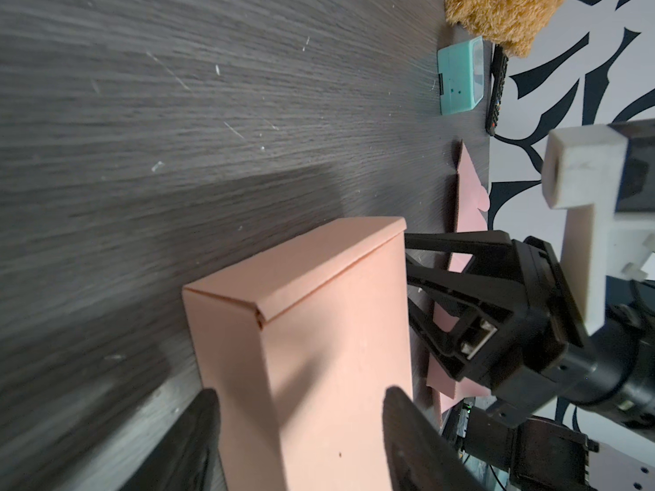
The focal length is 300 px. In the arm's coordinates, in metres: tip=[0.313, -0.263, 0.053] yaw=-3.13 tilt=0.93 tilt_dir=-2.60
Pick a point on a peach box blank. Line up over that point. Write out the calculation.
Peach box blank: pixel (297, 318)
Spot straight below the gripper: (296, 408)
Error right in the image ≈ 0.000 m
Error up in the image ≈ 0.027 m
Image right, in the arm's axes = (cos(yaw), sin(yaw)) = (cos(-3.13), sin(-3.13)) = (-1.000, -0.012)
Image up, in the arm's axes = (-sin(yaw), cos(yaw)) = (0.012, -1.000)
Move = error right * image right + error up * image up = 0.000 * (-1.000, -0.012) + 0.027 * (0.012, -1.000) = (0.000, -0.027) m
Goal = tip + move = (0.313, -0.263) + (0.000, -0.027) = (0.313, -0.290) m
Length of the move = sqrt(0.000^2 + (-0.027)^2) = 0.027 m
Lined up before the move (within 0.02 m)? 0.027 >= 0.02, so no
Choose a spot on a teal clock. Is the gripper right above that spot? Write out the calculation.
Teal clock: pixel (462, 57)
Spot straight below the gripper: (296, 408)
Error right in the image ≈ 0.254 m
Error up in the image ≈ 0.203 m
Image right, in the arm's axes = (cos(yaw), sin(yaw)) = (cos(-3.13), sin(-3.13)) = (-1.000, -0.012)
Image up, in the arm's axes = (-sin(yaw), cos(yaw)) = (0.012, -1.000)
Move = error right * image right + error up * image up = 0.254 * (-1.000, -0.012) + 0.203 * (0.012, -1.000) = (-0.252, -0.206) m
Goal = tip + move = (0.313, -0.263) + (-0.252, -0.206) = (0.061, -0.469) m
Length of the move = sqrt((-0.252)^2 + (-0.206)^2) = 0.325 m
Lined up (within 0.02 m)? 0.325 >= 0.02, so no
